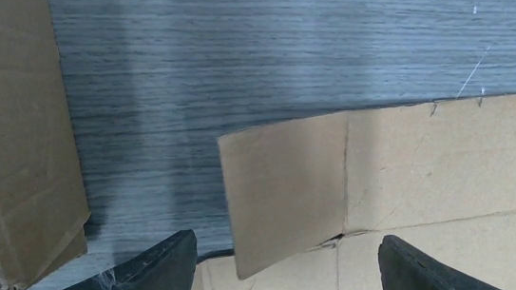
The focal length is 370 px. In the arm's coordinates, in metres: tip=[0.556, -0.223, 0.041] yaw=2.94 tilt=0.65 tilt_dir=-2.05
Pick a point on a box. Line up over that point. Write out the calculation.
Box: pixel (36, 210)
Going straight down, the gripper lands at: (278, 225)
Error right in the picture ≈ -0.078 m
Error up in the picture ≈ 0.022 m
Picture right, in the arm's axes = (cos(yaw), sin(yaw)) = (cos(2.94), sin(2.94)) = (-0.980, 0.200)
Picture up, in the arm's axes = (-sin(yaw), cos(yaw)) = (-0.200, -0.980)
Move = error right · picture right + error up · picture up = -0.078 · (-0.980, 0.200) + 0.022 · (-0.200, -0.980) = (0.072, -0.037) m
Target = tip + move = (0.556, -0.223) + (0.072, -0.037) = (0.628, -0.260) m
Distance to move = √(0.072² + (-0.037)²) = 0.081 m
Lined up already (within 0.02 m)? 0.081 ≥ 0.02, so no
